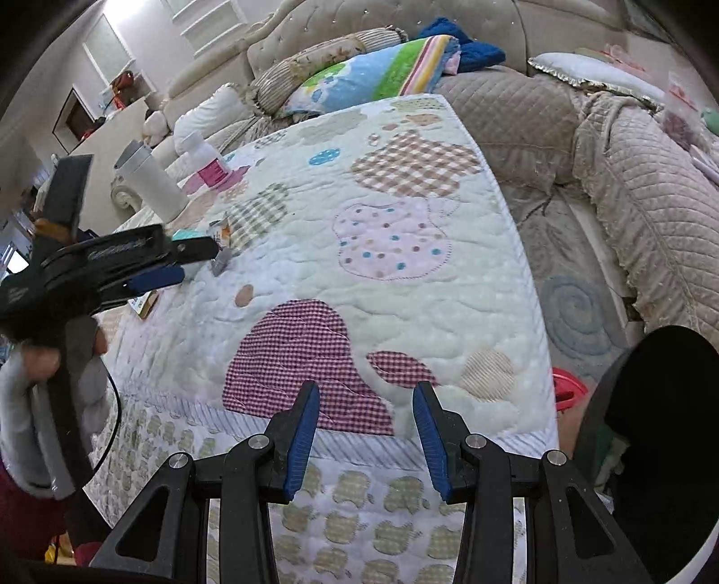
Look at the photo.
(1) What's the range from the camera to the point at (x=208, y=109) (centimeters)?
Solution: 116.5 cm
(2) Depth of the point at (x=468, y=223) from the viewer (centimeters)?
Solution: 18.3 cm
(3) Need depth of the point at (x=286, y=541) from the camera. Answer in centimeters.
Solution: 11.3 cm
(4) distance camera the point at (x=349, y=550)
Answer in centimeters.
Solution: 10.3 cm
(5) i need the depth for the point at (x=582, y=384)
Answer in centimeters.
Solution: 32.4 cm
(6) How far is the point at (x=357, y=161) from me, looking through this camera (centimeters)?
Solution: 26.9 cm
(7) how far between the point at (x=286, y=541) and the point at (x=357, y=161)
Answer in centimeters.
Solution: 33.7 cm
